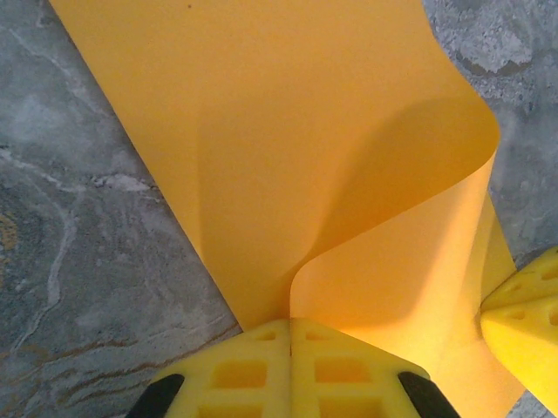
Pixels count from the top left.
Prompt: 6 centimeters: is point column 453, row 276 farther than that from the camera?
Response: Yep.

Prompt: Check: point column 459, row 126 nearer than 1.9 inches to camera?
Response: Nope.

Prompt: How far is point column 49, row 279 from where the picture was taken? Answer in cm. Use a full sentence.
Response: Along the camera's viewing axis, point column 49, row 279 is 7.2 centimeters out.

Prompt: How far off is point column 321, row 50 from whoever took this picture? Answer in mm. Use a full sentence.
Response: The camera sees point column 321, row 50 at a depth of 93 millimeters.

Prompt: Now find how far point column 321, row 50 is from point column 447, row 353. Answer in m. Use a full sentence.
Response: The distance from point column 447, row 353 to point column 321, row 50 is 0.109 meters.

